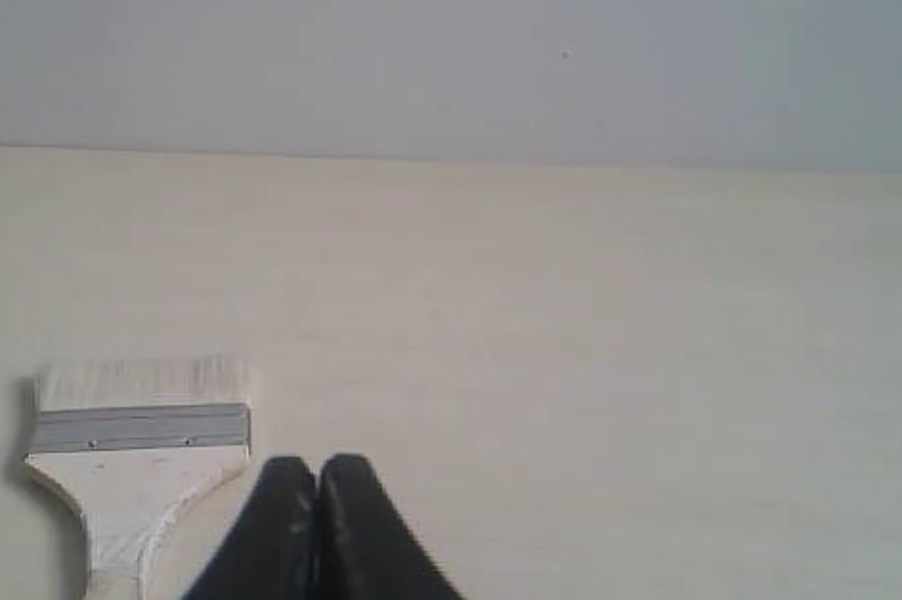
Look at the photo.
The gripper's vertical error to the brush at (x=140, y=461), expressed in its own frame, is 0.148 metres down.
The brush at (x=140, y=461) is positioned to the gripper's left.
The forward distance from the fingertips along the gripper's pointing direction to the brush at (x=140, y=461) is 0.250 metres.
